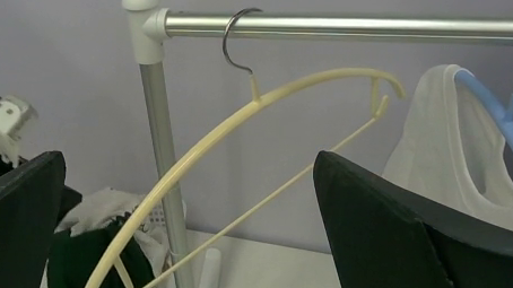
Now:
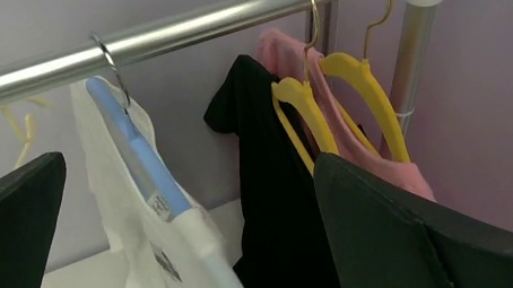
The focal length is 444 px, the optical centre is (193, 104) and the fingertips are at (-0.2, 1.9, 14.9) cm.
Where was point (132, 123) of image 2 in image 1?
[510, 109]
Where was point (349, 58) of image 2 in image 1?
out of view
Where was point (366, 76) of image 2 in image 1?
out of view
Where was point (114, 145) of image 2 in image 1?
[462, 135]
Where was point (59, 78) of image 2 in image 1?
[469, 39]
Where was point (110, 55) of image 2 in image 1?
out of view
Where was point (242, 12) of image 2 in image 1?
out of view
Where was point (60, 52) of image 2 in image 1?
[475, 17]
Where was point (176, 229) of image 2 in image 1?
out of view
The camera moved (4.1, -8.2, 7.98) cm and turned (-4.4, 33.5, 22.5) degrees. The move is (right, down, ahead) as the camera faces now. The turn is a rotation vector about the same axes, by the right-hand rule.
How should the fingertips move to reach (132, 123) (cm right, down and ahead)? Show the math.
Same point in image 1: (510, 109)
Lens distortion: small
Without the rotation = (510, 109) rotated by (4.4, -33.5, -22.5) degrees = (192, 22)
Shift in y = 22 - 123 = -101 px
Pixels from centre = 22 - 104 = -82 px
Depth = (focal length * move down - pixels from centre * move ahead) / shift = (444 * (-8.2) - (-82) * 7.98) / (-101) = (-3640.8 - (-654.36)) / (-101) = -2986.44 / (-101) = 29.6 cm
Right of the camera = (x - centre x) * depth / focal length = (132 - 193) * 29.6 / 444 = -4.1 cm
Down from the camera = (y - centre y) * depth / focal length = (123 - 104) * 29.6 / 444 = 1.3 cm
From the fingertips = (right, down, depth) - fingertips = (-4.1, 1.3, 29.6) - (-0.2, 1.9, 14.9) = (-3.9, -0.6, 14.7) cm
Would the fingertips close on that exact spot? no
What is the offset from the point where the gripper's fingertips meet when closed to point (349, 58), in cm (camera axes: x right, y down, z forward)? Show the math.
Same point in image 1: out of view, so can't triangulate
Depth by eye ~ 34.4 cm
Right of the camera = (x - centre x) * depth / focal length = (349 - 193) * 34.4 / 444 = 12.1 cm
Down from the camera = (y - centre y) * depth / focal length = (58 - 104) * 34.4 / 444 = -3.6 cm
From the fingertips = (right, down, depth) - fingertips = (12.1, -3.6, 34.4) - (-0.2, 1.9, 14.9) = (12.3, -5.5, 19.5) cm
Would the fingertips close on that exact spot? no
